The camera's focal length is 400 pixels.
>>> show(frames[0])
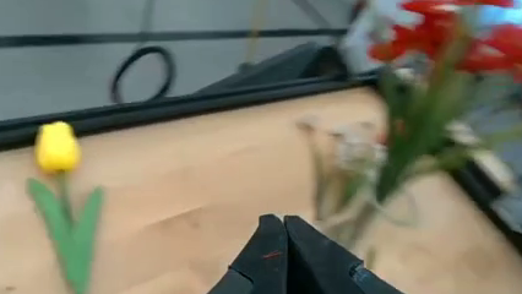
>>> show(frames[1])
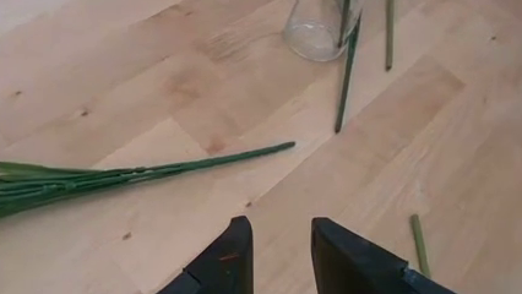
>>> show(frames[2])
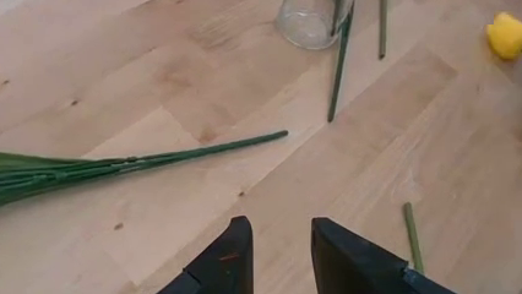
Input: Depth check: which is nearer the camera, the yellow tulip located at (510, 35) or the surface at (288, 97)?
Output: surface at (288, 97)
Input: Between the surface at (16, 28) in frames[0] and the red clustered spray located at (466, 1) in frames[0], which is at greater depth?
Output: surface at (16, 28) in frames[0]
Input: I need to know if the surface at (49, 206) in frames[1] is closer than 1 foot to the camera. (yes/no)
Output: Yes
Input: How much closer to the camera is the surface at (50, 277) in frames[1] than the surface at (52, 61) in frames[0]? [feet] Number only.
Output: 4.5
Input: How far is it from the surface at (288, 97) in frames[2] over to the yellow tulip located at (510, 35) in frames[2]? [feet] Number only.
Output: 0.8
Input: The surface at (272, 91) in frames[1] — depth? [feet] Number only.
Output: 1.1
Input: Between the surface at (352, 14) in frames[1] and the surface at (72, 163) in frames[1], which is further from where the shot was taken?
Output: surface at (352, 14) in frames[1]
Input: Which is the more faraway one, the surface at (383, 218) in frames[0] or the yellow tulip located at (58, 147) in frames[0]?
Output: surface at (383, 218) in frames[0]
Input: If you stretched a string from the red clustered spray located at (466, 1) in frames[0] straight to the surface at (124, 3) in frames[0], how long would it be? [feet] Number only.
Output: 6.9
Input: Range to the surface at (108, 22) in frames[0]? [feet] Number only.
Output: 6.3
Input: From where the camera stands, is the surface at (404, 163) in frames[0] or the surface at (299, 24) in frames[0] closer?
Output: surface at (404, 163) in frames[0]
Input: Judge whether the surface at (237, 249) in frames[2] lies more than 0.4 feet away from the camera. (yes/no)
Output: No
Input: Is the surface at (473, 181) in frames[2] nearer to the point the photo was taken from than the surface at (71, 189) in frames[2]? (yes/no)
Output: No
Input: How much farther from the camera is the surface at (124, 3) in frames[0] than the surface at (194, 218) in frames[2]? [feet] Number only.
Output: 5.9
